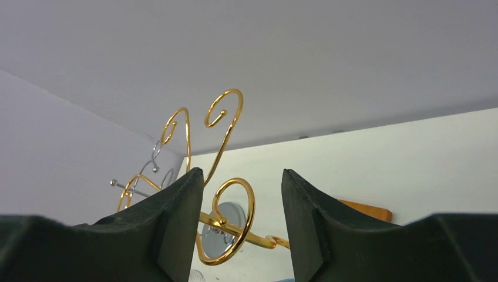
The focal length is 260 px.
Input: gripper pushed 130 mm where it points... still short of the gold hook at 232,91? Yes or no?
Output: Yes.
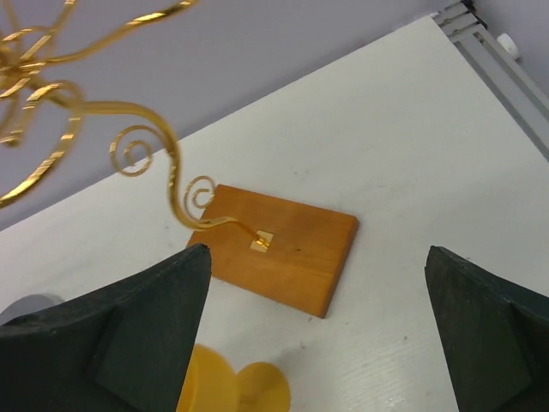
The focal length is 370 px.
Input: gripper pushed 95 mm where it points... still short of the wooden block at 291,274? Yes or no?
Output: Yes.
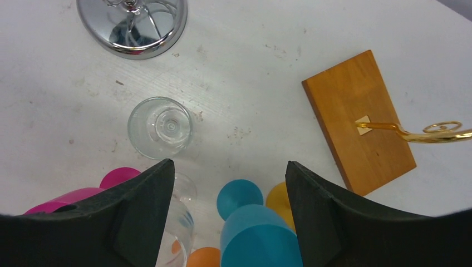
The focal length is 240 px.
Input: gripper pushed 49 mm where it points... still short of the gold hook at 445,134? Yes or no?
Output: Yes.
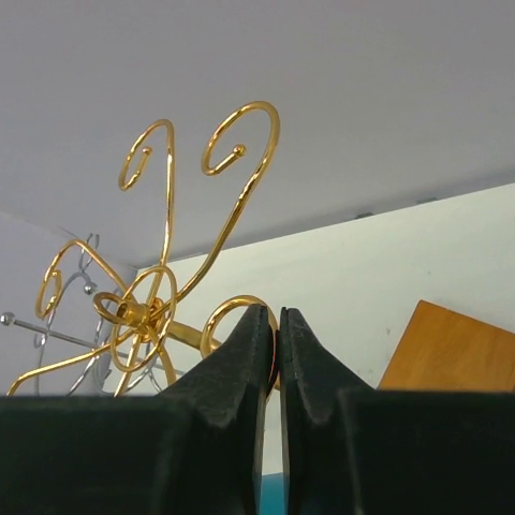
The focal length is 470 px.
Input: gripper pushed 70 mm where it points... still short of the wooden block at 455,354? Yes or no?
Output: Yes.
